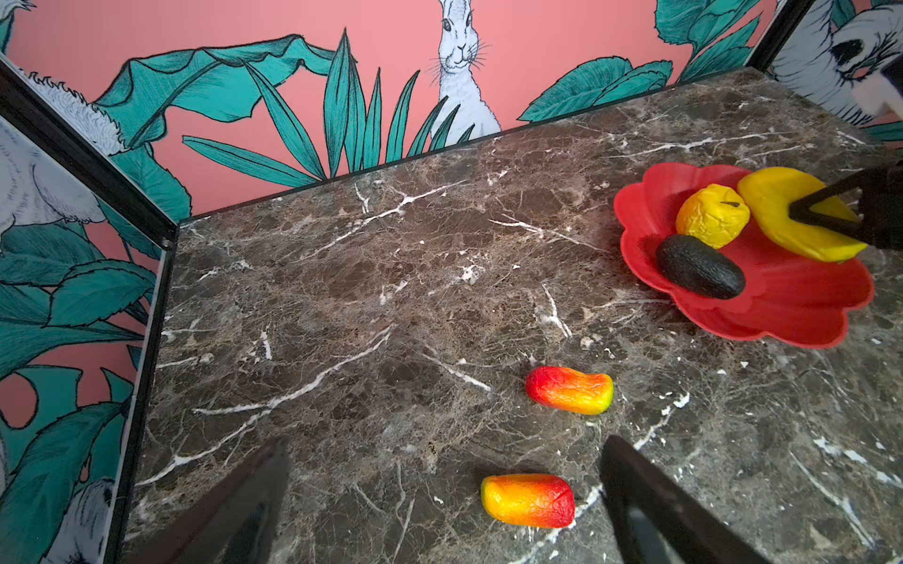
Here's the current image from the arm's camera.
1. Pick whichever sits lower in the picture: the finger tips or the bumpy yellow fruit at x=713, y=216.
the finger tips
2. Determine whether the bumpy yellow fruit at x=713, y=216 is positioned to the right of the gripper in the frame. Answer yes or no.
yes
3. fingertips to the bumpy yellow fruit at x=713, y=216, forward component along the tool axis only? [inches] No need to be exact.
about 11 in
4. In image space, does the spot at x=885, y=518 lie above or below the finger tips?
below
